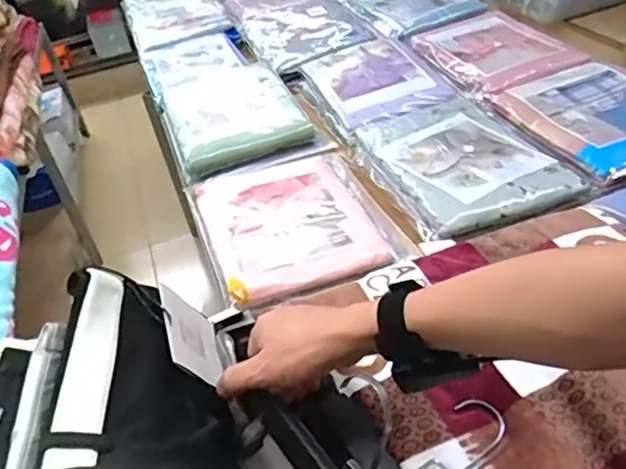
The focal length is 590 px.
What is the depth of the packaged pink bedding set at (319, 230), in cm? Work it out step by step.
Endpoints: (215, 270), (387, 214)
True size ≈ 31.8 cm
Apparent size = √((387 - 215)² + (270 - 214)²) = 181 px
Depth = focal length × true size / apparent size = 590 × 31.8 / 181 = 103.7 cm
